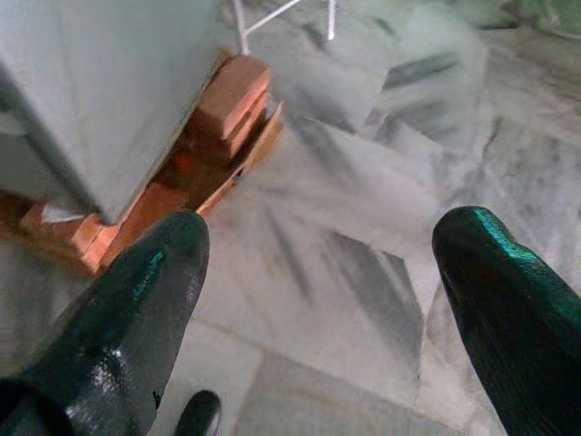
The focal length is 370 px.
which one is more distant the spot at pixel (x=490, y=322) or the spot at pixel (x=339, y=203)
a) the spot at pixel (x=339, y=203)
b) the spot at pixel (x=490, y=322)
a)
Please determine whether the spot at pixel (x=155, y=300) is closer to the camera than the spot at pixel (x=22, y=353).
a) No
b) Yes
b)
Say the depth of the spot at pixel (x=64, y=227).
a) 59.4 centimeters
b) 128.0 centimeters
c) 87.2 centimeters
a)
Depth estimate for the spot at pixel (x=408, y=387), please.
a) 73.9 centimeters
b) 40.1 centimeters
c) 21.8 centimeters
a)
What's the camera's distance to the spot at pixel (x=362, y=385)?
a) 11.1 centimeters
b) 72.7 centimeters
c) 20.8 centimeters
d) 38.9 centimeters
b)
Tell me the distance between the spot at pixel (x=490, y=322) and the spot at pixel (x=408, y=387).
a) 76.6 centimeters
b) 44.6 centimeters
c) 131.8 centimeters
a)
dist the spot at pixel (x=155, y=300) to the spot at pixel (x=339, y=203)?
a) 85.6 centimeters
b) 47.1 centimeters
a)
